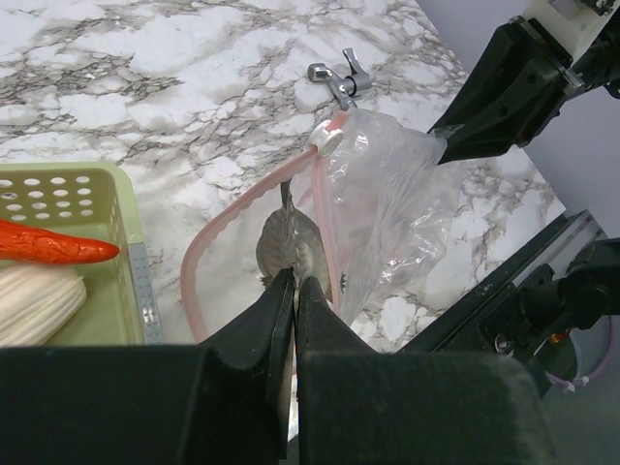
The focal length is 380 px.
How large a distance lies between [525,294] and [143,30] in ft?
1.90

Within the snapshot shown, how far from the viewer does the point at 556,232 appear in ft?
2.10

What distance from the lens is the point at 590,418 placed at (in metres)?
0.49

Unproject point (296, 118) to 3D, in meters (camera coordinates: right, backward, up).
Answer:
(-0.020, -0.480, 0.150)

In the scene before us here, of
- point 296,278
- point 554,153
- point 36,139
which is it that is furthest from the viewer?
point 554,153

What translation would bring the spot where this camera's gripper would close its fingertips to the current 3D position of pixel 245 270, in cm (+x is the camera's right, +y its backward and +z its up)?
(-5.9, -21.9, -1.4)

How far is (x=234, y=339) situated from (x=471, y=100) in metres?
0.32

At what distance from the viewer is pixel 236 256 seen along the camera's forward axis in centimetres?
37.0

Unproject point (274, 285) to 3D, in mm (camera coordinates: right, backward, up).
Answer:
(-13, -127, -16)

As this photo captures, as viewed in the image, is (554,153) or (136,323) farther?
(554,153)

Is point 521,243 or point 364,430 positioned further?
point 521,243

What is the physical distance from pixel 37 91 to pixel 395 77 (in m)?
0.49

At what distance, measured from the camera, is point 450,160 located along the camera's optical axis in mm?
358

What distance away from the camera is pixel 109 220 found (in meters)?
0.30

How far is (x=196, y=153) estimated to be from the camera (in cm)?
39.6

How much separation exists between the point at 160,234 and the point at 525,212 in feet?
1.85

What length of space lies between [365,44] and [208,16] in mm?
258

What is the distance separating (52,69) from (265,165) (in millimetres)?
225

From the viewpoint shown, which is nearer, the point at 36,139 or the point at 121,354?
the point at 121,354

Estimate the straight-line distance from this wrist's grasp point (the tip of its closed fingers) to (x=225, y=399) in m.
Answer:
0.10

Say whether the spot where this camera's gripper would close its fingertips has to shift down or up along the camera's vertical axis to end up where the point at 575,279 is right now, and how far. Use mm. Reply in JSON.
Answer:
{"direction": "down", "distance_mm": 29}

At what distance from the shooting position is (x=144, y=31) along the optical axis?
43.1cm

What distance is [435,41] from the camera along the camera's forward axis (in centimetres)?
72.1

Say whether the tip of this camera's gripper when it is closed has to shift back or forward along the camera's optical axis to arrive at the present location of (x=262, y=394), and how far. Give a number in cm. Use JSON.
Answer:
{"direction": "back", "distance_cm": 9.6}

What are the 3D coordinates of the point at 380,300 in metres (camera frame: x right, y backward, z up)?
(0.075, -0.423, -0.071)

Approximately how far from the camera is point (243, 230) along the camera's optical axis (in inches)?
15.13

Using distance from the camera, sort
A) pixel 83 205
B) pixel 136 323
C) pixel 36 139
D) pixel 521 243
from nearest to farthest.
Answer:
pixel 136 323 < pixel 83 205 < pixel 36 139 < pixel 521 243
